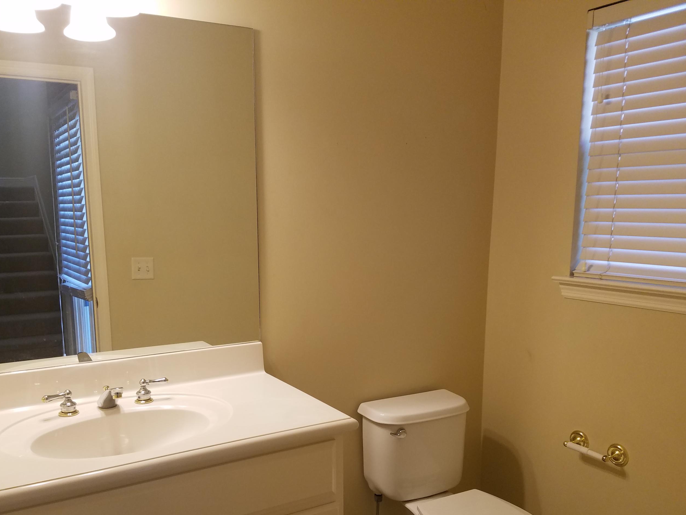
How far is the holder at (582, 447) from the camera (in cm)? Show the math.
Opposite edges: (564, 442), (627, 463)
True size: about 23.2 cm
Apparent size = sqrt((627 - 564)^2 + (463 - 442)^2) = 66 px
Focal length: about 610 px
Distance = focal length * true size / apparent size = 610 * 23.2 / 66 = 214.4 cm
